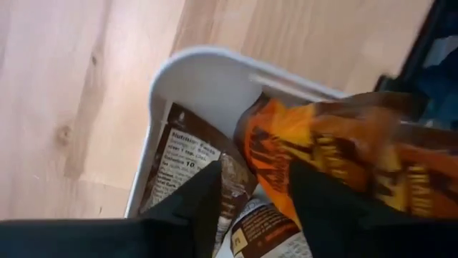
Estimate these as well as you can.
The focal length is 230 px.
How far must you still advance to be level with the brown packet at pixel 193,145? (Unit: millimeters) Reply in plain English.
I'd say 65 mm.
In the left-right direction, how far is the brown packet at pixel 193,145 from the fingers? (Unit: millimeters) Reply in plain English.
Roughly 39 mm left for the brown packet at pixel 193,145.
